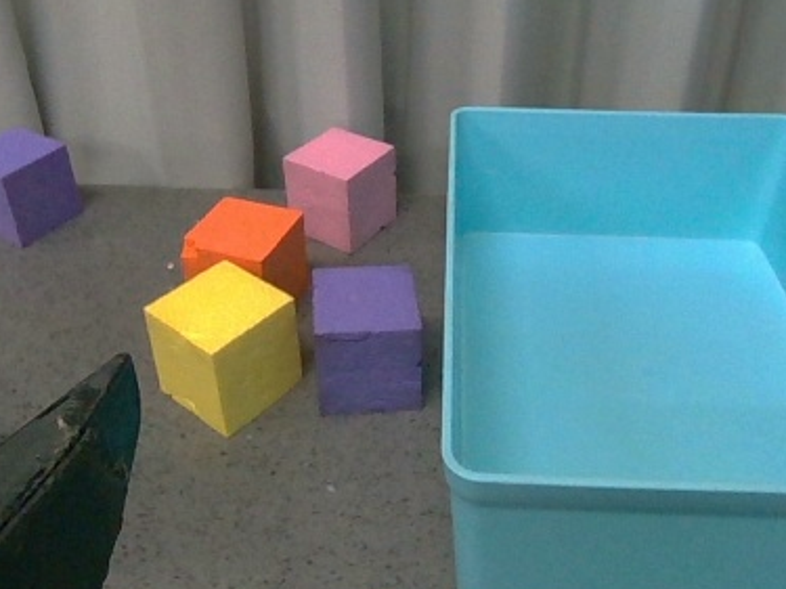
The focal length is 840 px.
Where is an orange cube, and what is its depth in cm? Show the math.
Pixel: (254, 233)
Opposite edges: (188, 233), (305, 255)
Size in pixels = √((305 - 188)² + (255 - 233)²) = 119 px
Real size ≈ 7.6 cm
Depth = focal length × real size / size in pixels = 840 × 7.6 / 119 = 53.6 cm
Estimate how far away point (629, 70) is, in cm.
67.0
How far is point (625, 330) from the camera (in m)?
0.534
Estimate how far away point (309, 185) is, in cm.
61.6
